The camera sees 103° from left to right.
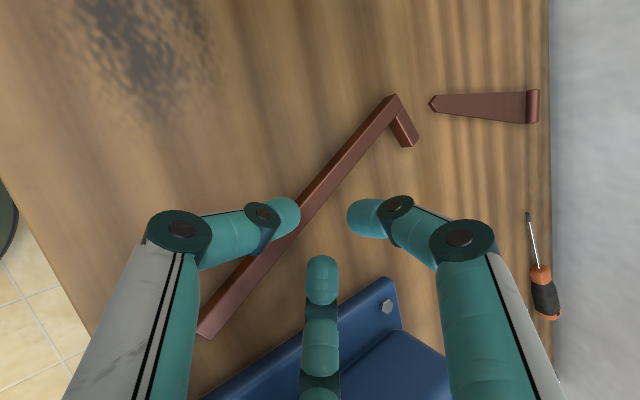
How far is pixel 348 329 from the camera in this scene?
0.200 meters

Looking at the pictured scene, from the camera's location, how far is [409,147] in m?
0.242

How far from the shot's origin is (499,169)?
0.338m

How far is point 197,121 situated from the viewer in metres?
0.146

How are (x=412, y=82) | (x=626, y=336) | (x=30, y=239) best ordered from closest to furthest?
1. (x=412, y=82)
2. (x=626, y=336)
3. (x=30, y=239)

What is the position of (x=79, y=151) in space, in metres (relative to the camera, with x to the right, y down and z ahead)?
(-0.114, -0.023, 0.121)

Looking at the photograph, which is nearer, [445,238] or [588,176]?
[445,238]

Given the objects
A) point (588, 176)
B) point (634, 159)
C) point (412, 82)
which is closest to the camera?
point (412, 82)

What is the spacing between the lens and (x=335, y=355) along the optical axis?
0.123 meters

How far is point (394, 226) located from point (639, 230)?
1.696 feet

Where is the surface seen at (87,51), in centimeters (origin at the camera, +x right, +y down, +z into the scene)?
(-10.9, -6.9, 12.0)

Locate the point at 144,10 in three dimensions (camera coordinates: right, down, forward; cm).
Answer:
(-8.9, -9.6, 12.9)

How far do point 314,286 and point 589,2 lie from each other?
521 mm

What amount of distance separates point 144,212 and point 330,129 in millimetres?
131

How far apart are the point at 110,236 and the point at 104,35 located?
0.097 metres

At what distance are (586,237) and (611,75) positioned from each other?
0.250m

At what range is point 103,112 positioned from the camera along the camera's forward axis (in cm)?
12.5

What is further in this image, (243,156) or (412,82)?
(412,82)

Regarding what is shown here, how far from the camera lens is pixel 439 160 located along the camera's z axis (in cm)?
26.8

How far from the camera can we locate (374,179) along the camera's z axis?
22.2 cm

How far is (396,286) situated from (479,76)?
0.836 ft

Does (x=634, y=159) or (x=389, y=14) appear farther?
(x=634, y=159)

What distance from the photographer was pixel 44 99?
0.114m
